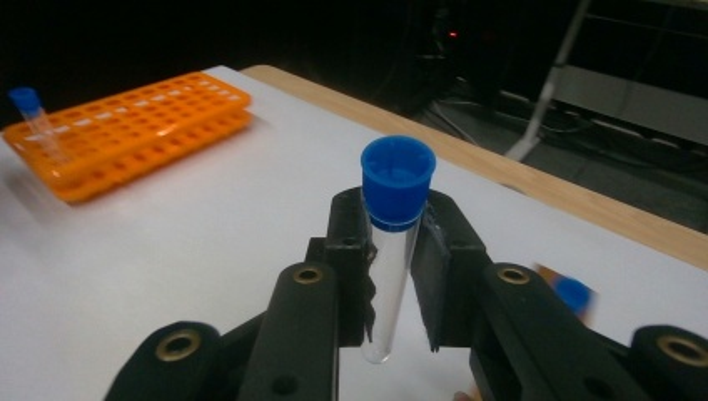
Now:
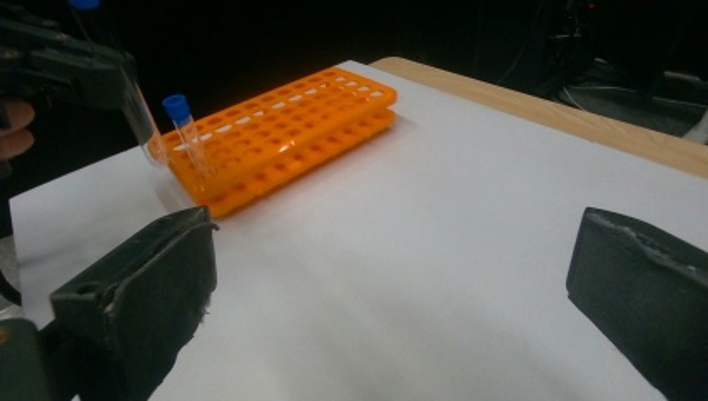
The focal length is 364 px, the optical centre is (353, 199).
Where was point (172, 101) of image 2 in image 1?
[21, 93]
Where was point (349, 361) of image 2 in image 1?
[188, 304]
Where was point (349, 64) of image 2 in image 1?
[219, 69]
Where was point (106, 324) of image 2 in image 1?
on the gripper
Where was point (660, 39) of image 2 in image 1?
[496, 66]
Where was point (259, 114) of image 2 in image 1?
[121, 110]
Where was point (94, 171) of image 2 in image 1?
out of view
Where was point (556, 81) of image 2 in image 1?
[425, 94]
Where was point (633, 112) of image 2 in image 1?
[483, 124]
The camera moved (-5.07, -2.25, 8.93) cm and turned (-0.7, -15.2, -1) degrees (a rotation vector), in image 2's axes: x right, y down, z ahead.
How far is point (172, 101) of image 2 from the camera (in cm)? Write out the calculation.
Same point in image 1: (21, 93)
Lens distortion: small
With the camera's turn undone = (21, 93) rotated by (0.7, 15.2, 1) degrees = (167, 102)
Shift in x = 167 − 172 = -5 px, too small to triangulate
Estimated depth ≈ 27.6 cm
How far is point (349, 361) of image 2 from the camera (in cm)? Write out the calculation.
Same point in image 1: (188, 304)
Lens distortion: small
With the camera's turn undone = (188, 304) rotated by (0.7, 15.2, 1) degrees = (293, 289)
Shift in y = 289 − 361 = -72 px
Pixels from centre = 289 − 199 = 90 px
Depth = (focal length × move down − pixels from centre × move ahead) / shift = (364 × (-2.25) − 90 × 8.93) / (-72) = (-819 − 803.7) / (-72) = -1622.7 / (-72) = 22.5 cm
